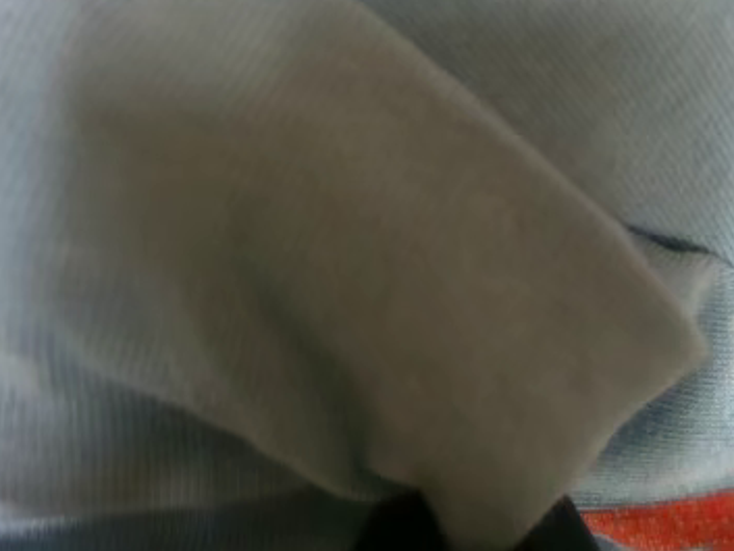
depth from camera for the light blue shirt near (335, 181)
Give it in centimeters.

Roughly 8.4 cm.

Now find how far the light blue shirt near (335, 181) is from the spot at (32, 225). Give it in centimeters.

Roughly 3.8 cm.

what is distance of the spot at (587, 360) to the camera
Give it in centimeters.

Roughly 8.2 cm.

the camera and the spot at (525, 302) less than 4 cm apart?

No.

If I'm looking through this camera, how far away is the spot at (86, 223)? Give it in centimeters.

Roughly 9.0 cm.

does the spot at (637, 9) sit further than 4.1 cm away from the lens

Yes.

